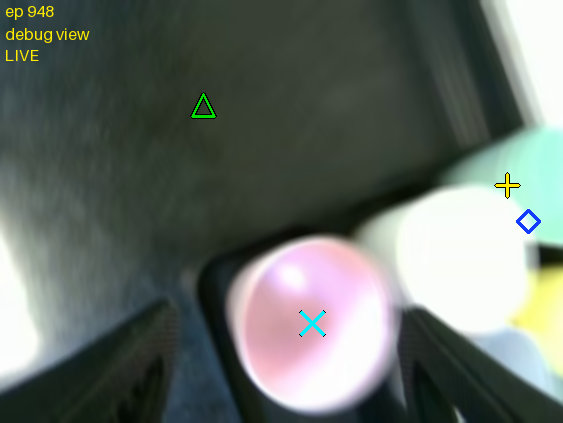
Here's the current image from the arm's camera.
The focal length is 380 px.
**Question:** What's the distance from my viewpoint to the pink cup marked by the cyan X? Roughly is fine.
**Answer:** ~205 mm

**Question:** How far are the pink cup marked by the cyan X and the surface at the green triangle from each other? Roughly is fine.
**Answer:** ~169 mm

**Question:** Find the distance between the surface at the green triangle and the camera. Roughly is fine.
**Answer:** ~272 mm

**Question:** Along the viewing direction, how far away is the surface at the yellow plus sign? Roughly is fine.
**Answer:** ~252 mm

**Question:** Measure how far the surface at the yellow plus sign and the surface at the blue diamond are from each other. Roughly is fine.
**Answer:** ~31 mm

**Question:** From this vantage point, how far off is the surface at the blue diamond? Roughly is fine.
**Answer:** ~259 mm

